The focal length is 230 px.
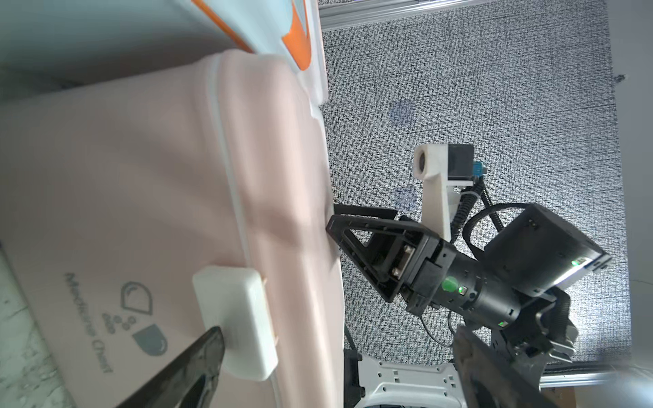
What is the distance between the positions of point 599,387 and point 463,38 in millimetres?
985

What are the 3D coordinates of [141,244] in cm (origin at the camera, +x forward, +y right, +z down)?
(10.9, -9.2, 1.6)

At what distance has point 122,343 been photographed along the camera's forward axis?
0.12 metres

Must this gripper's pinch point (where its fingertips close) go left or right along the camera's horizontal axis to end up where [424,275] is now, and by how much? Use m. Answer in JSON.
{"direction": "right", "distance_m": 0.075}

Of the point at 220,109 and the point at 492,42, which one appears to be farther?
the point at 492,42

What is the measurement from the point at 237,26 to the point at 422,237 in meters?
0.17

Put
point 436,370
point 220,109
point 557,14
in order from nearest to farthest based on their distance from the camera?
1. point 220,109
2. point 436,370
3. point 557,14

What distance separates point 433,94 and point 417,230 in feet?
1.98

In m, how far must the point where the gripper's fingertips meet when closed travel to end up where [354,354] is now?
0.32

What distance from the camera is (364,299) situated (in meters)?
0.69

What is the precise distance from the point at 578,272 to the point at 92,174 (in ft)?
1.08

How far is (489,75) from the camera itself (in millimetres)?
635

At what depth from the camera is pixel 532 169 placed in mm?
637

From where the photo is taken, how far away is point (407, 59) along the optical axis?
650mm

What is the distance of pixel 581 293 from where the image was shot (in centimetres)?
62.9

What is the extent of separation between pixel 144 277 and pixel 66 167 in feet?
0.19

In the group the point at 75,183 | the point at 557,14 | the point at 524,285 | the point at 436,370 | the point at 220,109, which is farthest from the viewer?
the point at 557,14

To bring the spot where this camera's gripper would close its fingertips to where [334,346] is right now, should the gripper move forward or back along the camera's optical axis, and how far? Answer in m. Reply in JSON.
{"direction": "forward", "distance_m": 0.048}

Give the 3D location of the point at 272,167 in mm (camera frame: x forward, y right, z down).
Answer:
(91, -24, -15)

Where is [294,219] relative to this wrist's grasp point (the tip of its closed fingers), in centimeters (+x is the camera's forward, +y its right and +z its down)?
(0.6, -1.8, -4.5)

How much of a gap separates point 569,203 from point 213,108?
35.02 inches

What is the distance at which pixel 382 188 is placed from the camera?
0.67 meters

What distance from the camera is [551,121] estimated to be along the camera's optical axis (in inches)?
24.70

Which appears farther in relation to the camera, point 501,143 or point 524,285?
point 501,143

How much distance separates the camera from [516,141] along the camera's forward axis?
2.089ft

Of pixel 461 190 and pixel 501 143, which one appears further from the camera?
pixel 501 143

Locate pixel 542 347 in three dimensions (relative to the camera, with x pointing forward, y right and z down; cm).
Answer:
(21.6, 19.9, 12.5)
